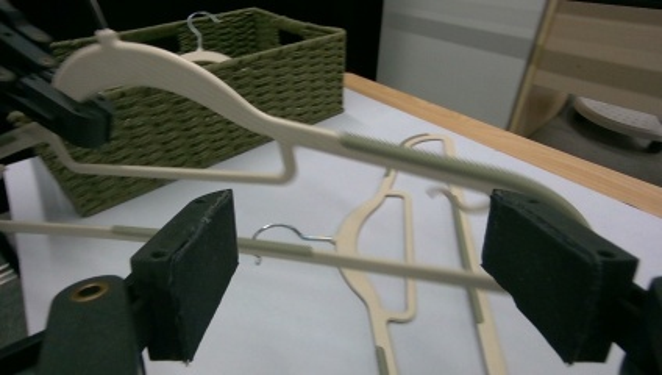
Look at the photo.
1. How far is the spot at x=94, y=272 from where the picture was taken? (in centimetres) A rough figure will do. Reply in plain English.
The estimated depth of the spot at x=94, y=272 from the camera is 30 centimetres.
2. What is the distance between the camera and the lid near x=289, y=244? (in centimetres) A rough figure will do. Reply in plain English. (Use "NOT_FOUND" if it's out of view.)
NOT_FOUND
3. How far does the spot at x=102, y=122 lie from the point of view of this shot? (in centimetres) A rough figure will do. Reply in plain English.
Along the camera's viewing axis, the spot at x=102, y=122 is 18 centimetres out.
4. Estimate how far from the lens the green woven basket near x=284, y=86 is. (in centimetres) A rough figure will do. Reply in plain English. (Use "NOT_FOUND" if it's out of view.)
Seen from the camera, the green woven basket near x=284, y=86 lies at a depth of 45 centimetres.
